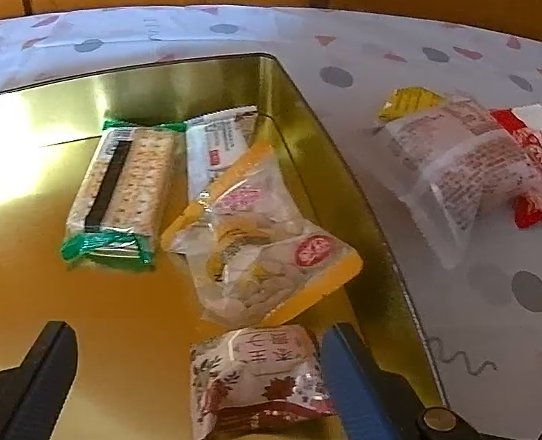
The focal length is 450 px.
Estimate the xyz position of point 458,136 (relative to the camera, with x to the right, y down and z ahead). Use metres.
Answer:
(0.110, -0.047, 0.240)

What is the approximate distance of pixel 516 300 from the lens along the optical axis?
9.26 inches

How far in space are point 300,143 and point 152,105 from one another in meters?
0.107

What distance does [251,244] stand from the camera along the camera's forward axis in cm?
19.8

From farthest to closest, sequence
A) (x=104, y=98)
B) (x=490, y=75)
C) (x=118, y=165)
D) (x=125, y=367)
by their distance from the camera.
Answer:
(x=490, y=75), (x=104, y=98), (x=118, y=165), (x=125, y=367)

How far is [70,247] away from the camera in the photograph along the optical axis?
220 mm

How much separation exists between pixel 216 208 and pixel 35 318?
0.111m

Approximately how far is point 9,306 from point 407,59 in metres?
0.410

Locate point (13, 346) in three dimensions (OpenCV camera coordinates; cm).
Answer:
(-12.8, 6.6, 19.2)

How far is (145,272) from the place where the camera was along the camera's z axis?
23.0cm

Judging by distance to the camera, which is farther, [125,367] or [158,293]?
[158,293]

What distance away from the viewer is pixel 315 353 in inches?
6.93

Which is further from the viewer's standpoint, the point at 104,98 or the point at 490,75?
the point at 490,75

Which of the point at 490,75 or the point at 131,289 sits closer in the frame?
the point at 131,289

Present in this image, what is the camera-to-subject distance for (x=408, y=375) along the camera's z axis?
162 millimetres

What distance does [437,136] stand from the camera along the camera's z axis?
0.791ft

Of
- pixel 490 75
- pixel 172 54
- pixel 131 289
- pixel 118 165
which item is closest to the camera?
pixel 131 289

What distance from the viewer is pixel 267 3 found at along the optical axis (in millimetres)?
510

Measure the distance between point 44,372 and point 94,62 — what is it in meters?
0.353

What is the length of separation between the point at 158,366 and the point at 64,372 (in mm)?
105

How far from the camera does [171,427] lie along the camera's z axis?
0.583 feet

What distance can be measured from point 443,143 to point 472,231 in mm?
68

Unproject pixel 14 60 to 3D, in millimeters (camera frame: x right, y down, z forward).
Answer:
(-252, -162, 374)
